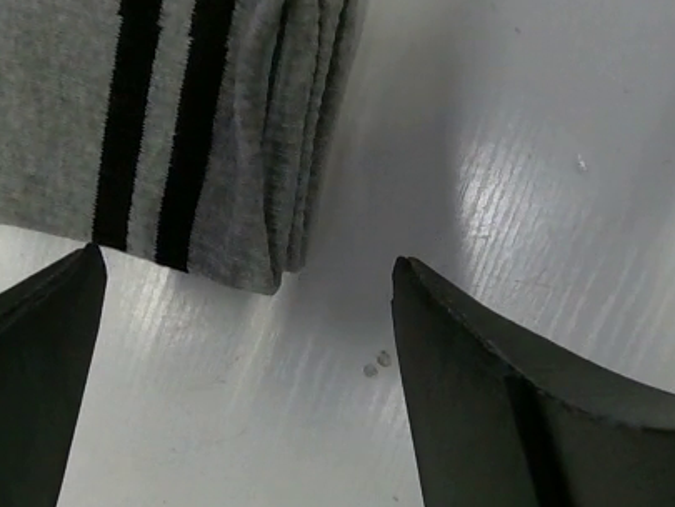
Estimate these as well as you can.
I need the approach-axis distance from the fingertips to the grey sock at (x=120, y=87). Give it in cm.
Roughly 4.6 cm
Would lining up on the grey sock mean heading right?
No
